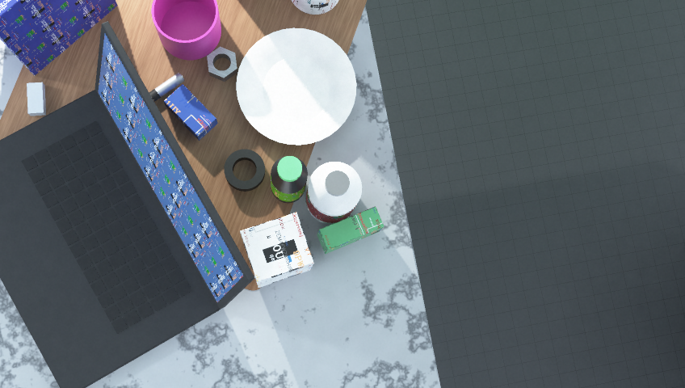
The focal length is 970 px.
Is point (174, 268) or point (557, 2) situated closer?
point (174, 268)

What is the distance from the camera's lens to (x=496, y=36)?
2.105 metres

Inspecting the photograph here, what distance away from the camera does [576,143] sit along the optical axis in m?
2.082

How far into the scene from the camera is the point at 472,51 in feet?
6.879

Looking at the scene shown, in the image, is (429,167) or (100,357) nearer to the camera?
(100,357)

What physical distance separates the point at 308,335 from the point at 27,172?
430 millimetres

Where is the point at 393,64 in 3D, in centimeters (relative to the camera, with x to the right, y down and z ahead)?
(11.0, -27.7, 208.0)

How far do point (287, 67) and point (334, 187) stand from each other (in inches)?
9.48

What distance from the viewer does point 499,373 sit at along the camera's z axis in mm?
1998

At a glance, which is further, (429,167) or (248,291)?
(429,167)

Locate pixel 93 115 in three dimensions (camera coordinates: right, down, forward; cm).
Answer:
(-33.5, -10.6, 130.5)

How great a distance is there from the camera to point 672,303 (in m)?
2.045

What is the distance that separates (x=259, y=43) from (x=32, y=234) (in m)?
0.394

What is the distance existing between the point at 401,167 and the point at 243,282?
3.216ft

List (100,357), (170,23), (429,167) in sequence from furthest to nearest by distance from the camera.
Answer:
(429,167), (170,23), (100,357)

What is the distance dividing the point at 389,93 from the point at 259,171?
817mm

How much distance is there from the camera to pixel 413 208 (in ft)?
6.680

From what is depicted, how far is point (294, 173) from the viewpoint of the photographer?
3.873 feet

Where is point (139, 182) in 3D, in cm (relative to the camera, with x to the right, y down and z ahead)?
(-27.1, -1.6, 129.6)

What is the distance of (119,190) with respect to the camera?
129.3 cm

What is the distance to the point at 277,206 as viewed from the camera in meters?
1.317

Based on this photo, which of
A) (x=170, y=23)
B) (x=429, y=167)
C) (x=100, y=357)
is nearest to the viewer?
(x=100, y=357)

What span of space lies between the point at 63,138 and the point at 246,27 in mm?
292
